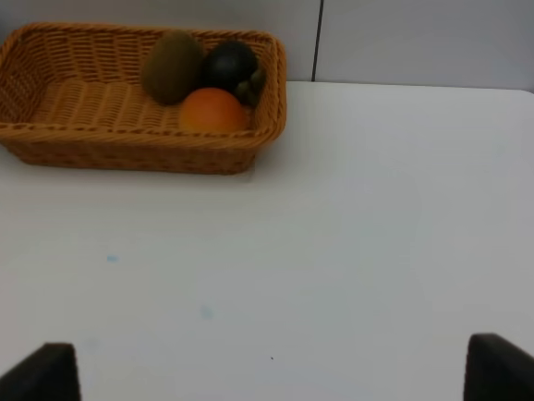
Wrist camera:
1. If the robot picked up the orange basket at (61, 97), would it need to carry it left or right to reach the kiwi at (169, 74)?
right
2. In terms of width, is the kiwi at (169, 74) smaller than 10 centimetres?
yes
